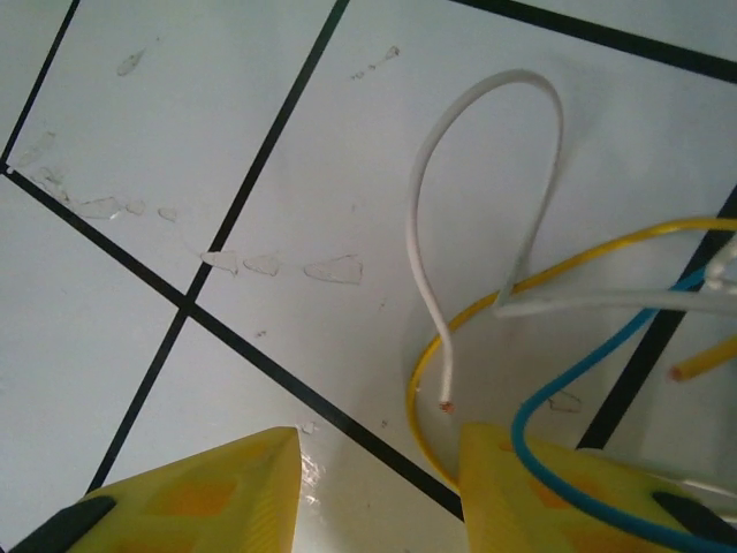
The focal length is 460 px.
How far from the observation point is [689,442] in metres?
0.081

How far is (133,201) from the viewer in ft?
0.444

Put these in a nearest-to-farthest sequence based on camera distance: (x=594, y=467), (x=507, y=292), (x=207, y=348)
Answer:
1. (x=594, y=467)
2. (x=507, y=292)
3. (x=207, y=348)

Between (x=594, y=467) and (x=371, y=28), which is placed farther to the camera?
(x=371, y=28)

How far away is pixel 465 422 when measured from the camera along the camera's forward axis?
3.54 inches

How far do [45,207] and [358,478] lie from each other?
0.134 meters

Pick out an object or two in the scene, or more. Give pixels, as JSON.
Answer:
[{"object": "white cord", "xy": [494, 81]}, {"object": "yellow cord", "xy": [645, 233]}, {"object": "cables", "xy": [507, 297]}, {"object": "blue cord", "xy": [595, 355]}]

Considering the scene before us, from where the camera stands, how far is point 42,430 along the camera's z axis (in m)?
0.139

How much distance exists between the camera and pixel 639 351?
0.086 meters

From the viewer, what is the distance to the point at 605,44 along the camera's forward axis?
93mm

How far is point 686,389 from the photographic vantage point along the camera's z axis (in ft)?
0.270

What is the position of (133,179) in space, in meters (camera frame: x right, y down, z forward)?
(-0.071, -0.031, 0.136)

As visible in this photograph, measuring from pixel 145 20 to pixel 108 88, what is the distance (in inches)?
0.95

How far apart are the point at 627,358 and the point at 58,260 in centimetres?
16.1

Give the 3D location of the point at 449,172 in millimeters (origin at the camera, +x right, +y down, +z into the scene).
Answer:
(18, -24, 102)

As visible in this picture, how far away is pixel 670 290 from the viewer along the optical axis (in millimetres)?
85

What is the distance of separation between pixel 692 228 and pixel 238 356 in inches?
4.08

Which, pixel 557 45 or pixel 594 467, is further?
pixel 557 45
